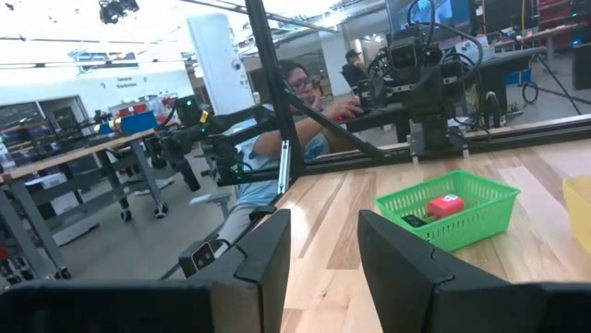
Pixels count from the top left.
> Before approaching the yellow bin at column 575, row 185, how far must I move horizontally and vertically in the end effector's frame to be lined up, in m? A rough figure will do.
0.31 metres right and 0.08 metres down
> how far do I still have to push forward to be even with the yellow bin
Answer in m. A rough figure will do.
About 0.22 metres
